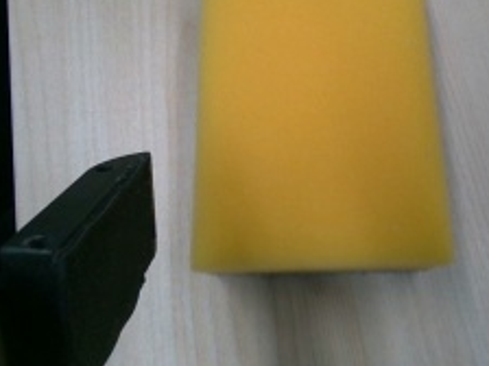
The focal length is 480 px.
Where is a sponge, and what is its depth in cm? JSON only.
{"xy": [319, 96], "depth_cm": 13.6}
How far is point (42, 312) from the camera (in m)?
0.06
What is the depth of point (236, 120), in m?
0.13
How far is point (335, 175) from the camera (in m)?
0.13
